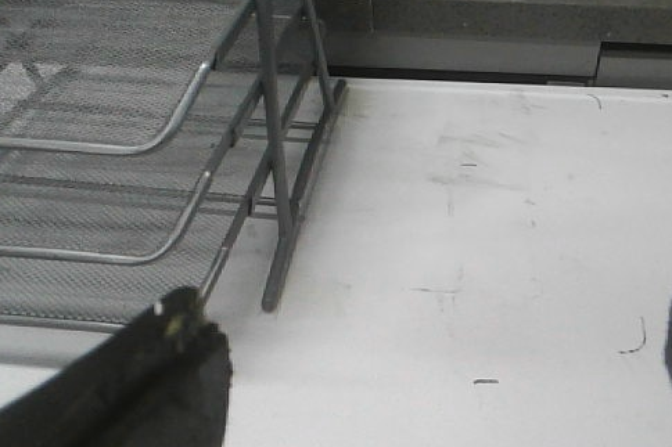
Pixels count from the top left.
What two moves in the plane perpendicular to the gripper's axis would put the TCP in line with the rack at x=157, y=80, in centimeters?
left 16.6, then down 3.7

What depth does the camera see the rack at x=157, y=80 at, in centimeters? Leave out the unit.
40.8

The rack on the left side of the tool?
yes

